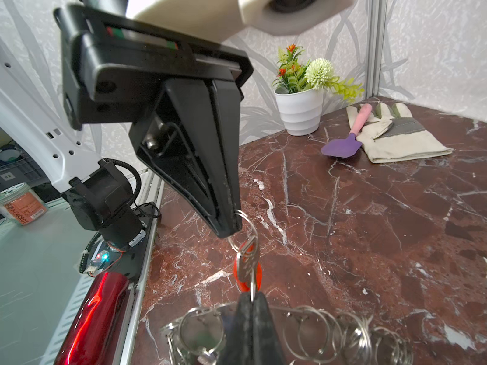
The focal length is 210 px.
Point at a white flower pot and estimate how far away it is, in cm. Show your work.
Pixel: (300, 105)
Opposite edges: (299, 92), (299, 135)
Span in pixels = 135 - 92 = 43 px
Real span: about 11.1 cm
Distance = focal length * real span / span in pixels = 210 * 11.1 / 43 = 54.2 cm
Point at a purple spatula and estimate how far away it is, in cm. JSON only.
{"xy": [339, 147], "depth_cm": 45.9}
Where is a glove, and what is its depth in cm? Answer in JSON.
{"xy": [395, 138], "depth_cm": 44.8}
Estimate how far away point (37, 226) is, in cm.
55.9
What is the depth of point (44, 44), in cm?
48.5
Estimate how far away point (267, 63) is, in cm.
61.4
